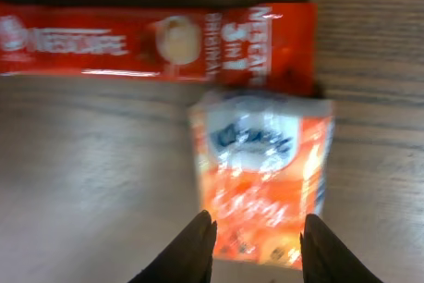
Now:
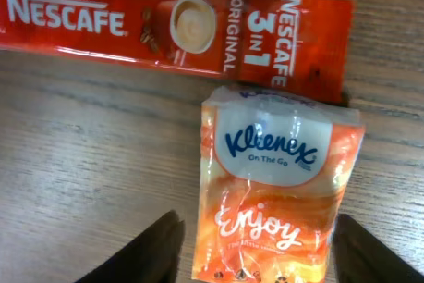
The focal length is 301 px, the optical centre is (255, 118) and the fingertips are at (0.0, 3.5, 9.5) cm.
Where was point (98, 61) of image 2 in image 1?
[105, 77]
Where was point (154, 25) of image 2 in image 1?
[149, 43]
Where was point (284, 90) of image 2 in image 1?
[262, 88]
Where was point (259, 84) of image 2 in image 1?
[241, 85]
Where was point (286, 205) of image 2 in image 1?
[271, 188]
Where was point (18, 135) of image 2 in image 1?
[50, 144]
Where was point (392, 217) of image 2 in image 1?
[377, 193]
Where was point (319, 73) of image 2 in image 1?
[291, 71]
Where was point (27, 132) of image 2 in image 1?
[57, 141]
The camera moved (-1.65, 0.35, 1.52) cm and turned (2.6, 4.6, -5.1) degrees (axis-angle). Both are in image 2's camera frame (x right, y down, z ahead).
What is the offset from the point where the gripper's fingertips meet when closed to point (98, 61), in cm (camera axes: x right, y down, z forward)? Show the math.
Match in image 1: (105, 77)
Lens distortion: small
Without the rotation = (105, 77) rotated by (-2.6, -4.6, 5.1) degrees = (78, 75)
Shift in x = 78 - 98 = -20 px
Pixels from centre = 78 - 255 = -177 px
Depth = (focal length * move right - pixels from centre * move ahead) / shift = (301 * (-1.65) - (-177) * 1.52) / (-20) = (-496.65 - (-269.04)) / (-20) = -227.61 / (-20) = 11.4 cm
Right of the camera = (x - centre x) * depth / focal length = (98 - 255) * 11.4 / 301 = -5.9 cm
Down from the camera = (y - centre y) * depth / focal length = (61 - 118) * 11.4 / 301 = -2.2 cm
Offset = (right, down, depth) - fingertips = (-5.9, -2.2, 11.4) - (0.0, 3.5, 9.5) = (-5.9, -5.7, 1.9) cm
Would closing now pinch that exact spot? no
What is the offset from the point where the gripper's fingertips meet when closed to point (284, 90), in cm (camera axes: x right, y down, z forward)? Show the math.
Match in image 1: (262, 88)
Lens distortion: small
Without the rotation = (262, 88) rotated by (-2.6, -4.6, 5.1) degrees = (240, 101)
Shift in x = 240 - 284 = -44 px
Pixels from centre = 240 - 255 = -15 px
Depth = (focal length * move right - pixels from centre * move ahead) / shift = (301 * (-1.65) - (-15) * 1.52) / (-44) = (-496.65 - (-22.8)) / (-44) = -473.85 / (-44) = 10.8 cm
Right of the camera = (x - centre x) * depth / focal length = (284 - 255) * 10.8 / 301 = 1.0 cm
Down from the camera = (y - centre y) * depth / focal length = (90 - 118) * 10.8 / 301 = -1.0 cm
Offset = (right, down, depth) - fingertips = (1.0, -1.0, 10.8) - (0.0, 3.5, 9.5) = (1.0, -4.5, 1.3) cm
Would closing now pinch that exact spot? no
